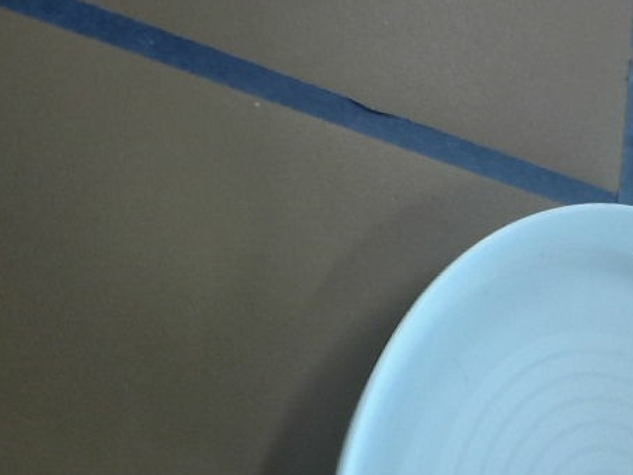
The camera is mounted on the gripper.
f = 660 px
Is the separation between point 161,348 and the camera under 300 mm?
yes
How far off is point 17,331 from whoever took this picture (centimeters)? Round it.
16 cm
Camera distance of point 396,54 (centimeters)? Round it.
20 cm
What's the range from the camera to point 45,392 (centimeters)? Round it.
16 cm
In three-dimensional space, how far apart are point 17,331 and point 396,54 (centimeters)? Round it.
13 cm
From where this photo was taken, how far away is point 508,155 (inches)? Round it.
8 in
